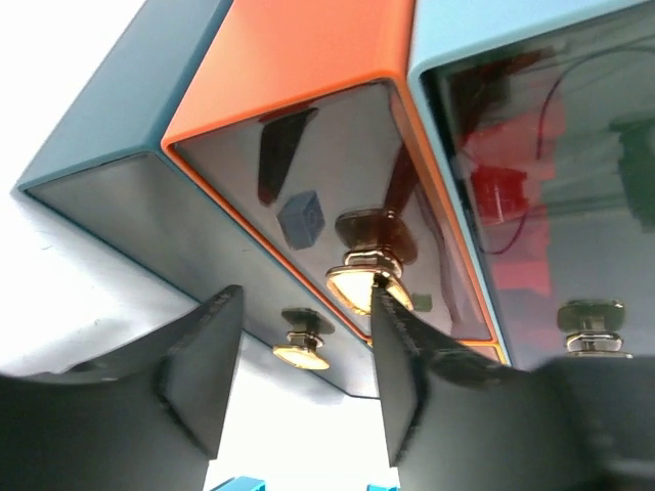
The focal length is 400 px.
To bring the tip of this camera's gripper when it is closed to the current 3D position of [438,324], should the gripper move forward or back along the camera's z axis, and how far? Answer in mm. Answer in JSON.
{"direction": "forward", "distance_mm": 39}

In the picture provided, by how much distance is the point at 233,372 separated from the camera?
13.4cm

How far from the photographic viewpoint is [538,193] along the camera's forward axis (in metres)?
0.105

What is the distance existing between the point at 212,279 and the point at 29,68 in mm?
117

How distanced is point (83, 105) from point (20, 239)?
0.198ft

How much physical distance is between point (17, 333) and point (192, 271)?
7.0 centimetres

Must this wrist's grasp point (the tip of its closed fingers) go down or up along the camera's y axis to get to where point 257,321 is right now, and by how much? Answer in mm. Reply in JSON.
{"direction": "down", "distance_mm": 26}

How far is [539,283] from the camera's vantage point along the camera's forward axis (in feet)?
0.473

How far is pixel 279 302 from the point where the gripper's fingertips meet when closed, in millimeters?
55

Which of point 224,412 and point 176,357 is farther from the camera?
point 224,412

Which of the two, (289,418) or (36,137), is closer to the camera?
(36,137)

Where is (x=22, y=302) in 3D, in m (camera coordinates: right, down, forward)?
(-0.116, 0.021, 0.155)

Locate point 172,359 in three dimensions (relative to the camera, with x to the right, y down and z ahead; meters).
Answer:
(-0.030, 0.022, 0.080)

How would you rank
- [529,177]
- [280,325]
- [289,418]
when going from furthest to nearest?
[289,418] > [280,325] > [529,177]

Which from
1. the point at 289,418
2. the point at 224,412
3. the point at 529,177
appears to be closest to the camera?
the point at 529,177

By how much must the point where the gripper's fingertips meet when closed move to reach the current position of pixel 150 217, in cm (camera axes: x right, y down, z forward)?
(-5.9, -2.9, 0.3)

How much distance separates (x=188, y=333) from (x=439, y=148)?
0.075 metres

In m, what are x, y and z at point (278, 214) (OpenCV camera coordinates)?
(-0.014, -0.012, 0.133)

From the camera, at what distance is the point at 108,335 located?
18.5 cm

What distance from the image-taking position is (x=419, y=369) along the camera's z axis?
75 millimetres

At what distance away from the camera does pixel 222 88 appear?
0.111 m

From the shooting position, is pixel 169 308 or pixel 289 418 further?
pixel 289 418

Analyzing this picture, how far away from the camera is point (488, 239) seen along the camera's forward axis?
4.98 inches

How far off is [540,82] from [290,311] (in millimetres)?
160

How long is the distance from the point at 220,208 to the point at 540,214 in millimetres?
99

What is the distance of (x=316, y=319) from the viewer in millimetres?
214

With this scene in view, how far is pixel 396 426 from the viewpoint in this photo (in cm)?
9.6
